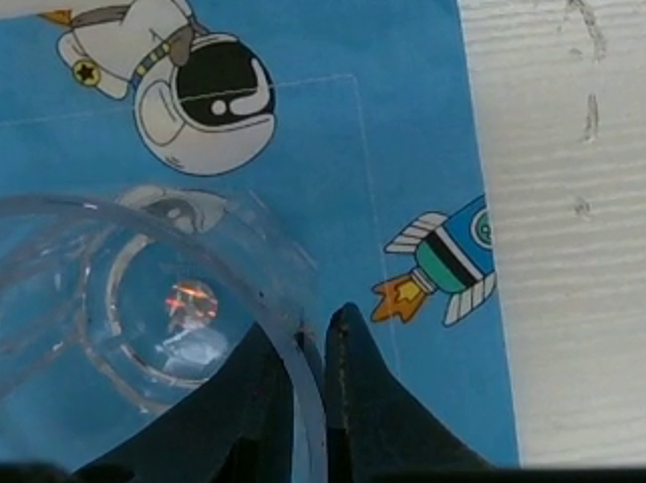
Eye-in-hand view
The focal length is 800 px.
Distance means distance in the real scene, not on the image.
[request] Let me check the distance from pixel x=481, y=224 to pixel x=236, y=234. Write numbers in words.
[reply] Six centimetres.
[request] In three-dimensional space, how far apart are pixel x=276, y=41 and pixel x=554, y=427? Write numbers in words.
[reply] Twelve centimetres.
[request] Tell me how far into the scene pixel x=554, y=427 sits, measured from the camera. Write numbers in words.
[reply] Twenty-one centimetres.
